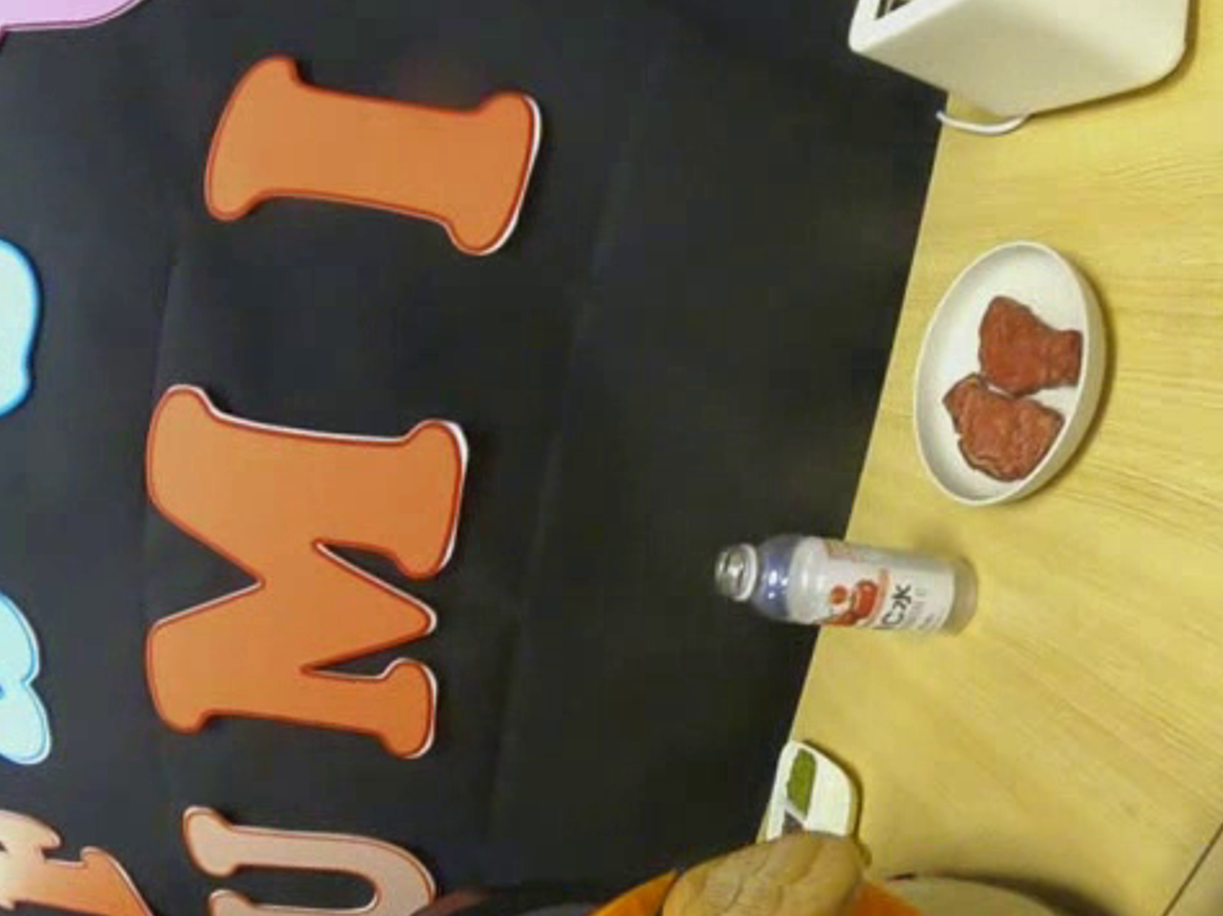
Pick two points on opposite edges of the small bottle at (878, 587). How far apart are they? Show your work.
Actual span ~ 17.6 cm
Endpoints: (715, 569), (971, 598)
Apparent span = sqrt((971 - 715)**2 + (598 - 569)**2) = 258 px
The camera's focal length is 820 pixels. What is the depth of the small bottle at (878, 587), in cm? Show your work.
Distance = focal length * actual span / apparent span = 820 * 17.6 / 258 = 55.9 cm
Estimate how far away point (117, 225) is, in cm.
51.8
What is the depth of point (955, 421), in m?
0.602
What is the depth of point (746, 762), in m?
0.857
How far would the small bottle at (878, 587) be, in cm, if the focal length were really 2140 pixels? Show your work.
Distance = focal length * actual span / apparent span = 2140 * 17.6 / 258 = 146.0 cm
